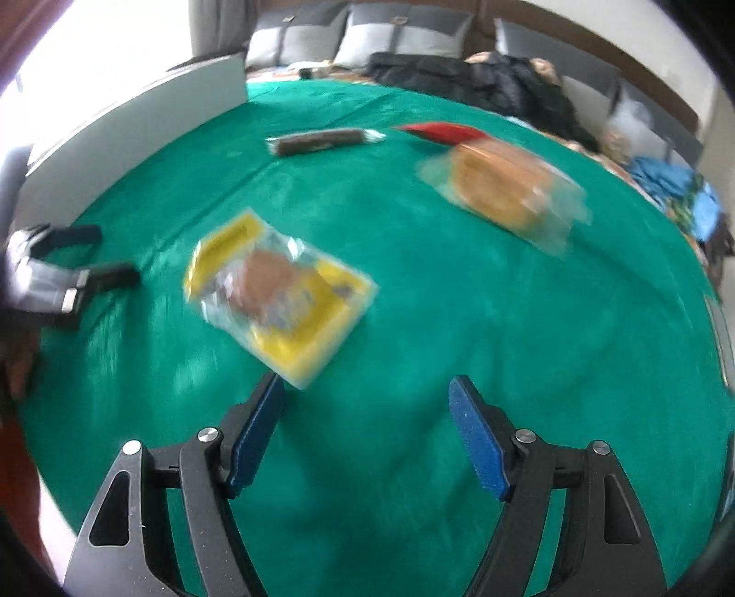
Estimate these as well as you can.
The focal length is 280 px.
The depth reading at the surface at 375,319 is 144 mm.
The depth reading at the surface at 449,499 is 96 mm.
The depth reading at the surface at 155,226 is 183 mm.
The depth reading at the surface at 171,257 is 162 mm.
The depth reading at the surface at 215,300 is 139 mm.
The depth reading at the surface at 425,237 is 181 mm.
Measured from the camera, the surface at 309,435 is 110 mm away.
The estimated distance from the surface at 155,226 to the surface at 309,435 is 205 mm.
